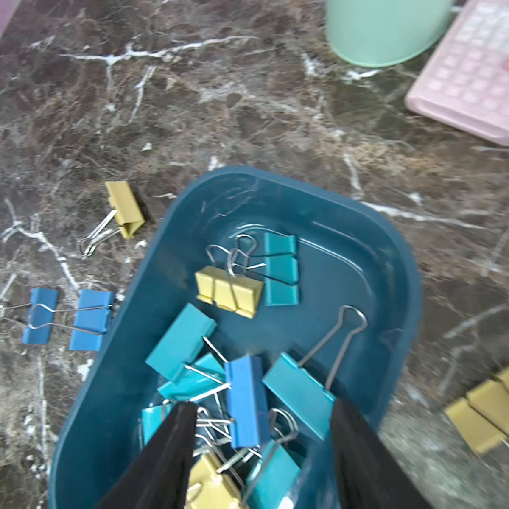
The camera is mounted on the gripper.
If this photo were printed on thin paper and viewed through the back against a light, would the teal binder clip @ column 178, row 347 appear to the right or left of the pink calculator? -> Right
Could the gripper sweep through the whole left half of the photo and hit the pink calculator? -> No
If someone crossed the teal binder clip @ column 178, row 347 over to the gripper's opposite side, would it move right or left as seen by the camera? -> Right
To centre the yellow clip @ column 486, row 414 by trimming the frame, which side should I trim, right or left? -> Left
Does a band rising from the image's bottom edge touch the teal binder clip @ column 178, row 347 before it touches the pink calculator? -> Yes
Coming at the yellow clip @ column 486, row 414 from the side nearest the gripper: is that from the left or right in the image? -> Left
